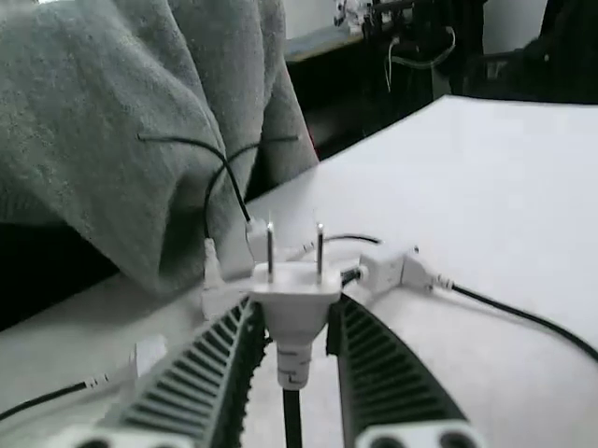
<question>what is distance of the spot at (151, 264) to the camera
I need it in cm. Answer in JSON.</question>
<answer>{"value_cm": 30.8}</answer>
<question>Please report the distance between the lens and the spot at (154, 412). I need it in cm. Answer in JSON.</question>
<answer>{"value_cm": 8.3}</answer>
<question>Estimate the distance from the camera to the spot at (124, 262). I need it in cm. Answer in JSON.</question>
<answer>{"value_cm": 30.9}</answer>
